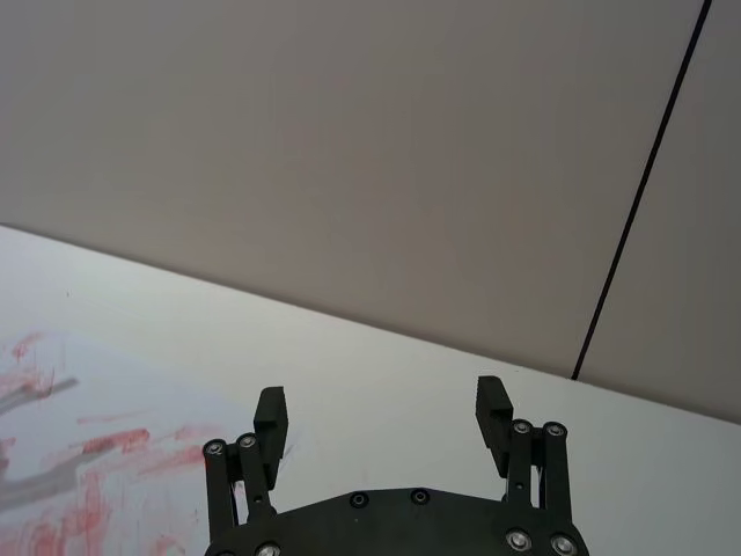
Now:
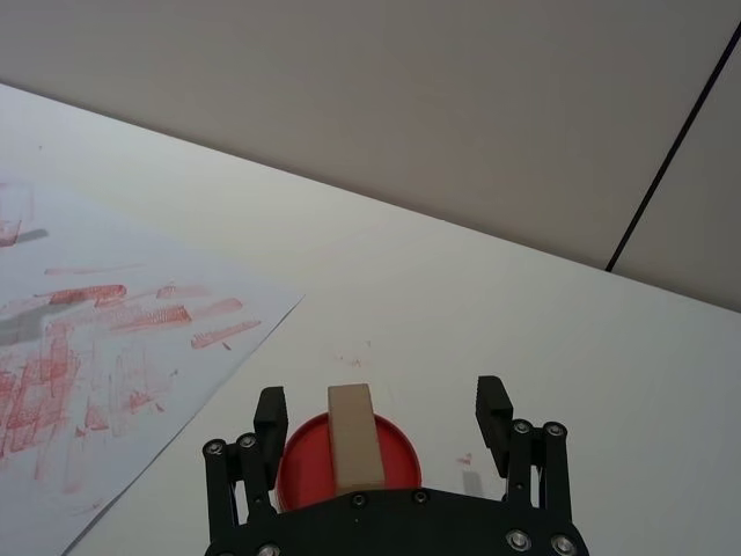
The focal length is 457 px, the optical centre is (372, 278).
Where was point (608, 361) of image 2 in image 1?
[576, 472]
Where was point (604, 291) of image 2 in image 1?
[571, 400]
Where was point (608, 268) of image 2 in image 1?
[573, 376]
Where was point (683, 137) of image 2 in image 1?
[618, 266]
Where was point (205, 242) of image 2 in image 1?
[216, 380]
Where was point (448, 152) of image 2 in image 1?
[424, 282]
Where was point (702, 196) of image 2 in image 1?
[642, 312]
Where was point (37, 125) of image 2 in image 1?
[64, 272]
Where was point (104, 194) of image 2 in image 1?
[125, 338]
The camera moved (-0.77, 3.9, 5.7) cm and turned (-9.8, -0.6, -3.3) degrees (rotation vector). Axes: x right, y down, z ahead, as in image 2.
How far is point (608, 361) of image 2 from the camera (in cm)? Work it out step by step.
Same point in image 1: (576, 472)
Lens distortion: small
With the camera's turn undone = (576, 472) rotated by (9.8, 0.6, 3.3) degrees = (561, 397)
Disparity in x = 561 − 608 = -47 px
Pixels from centre = 561 − 372 = 189 px
Depth = (focal length × move right − pixels from centre × move ahead) ÷ disparity = (457 × (-0.77) − 189 × 5.7) ÷ (-47) = (-351.89 − 1077.3) ÷ (-47) = -1429.19 ÷ (-47) = 30.4 cm
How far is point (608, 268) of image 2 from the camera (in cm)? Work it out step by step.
Same point in image 1: (573, 376)
Lens distortion: small
With the camera's turn undone = (573, 376) rotated by (9.8, 0.6, 3.3) degrees = (570, 308)
Disparity in y = 308 − 268 = 40 px
Pixels from centre = 308 − 278 = 30 px
Depth = (focal length × move down − pixels from centre × move ahead) ÷ disparity = (457 × 3.9 − 30 × 5.7) ÷ 40 = (1782.3 − 171) ÷ 40 = 1611.3 ÷ 40 = 40.3 cm
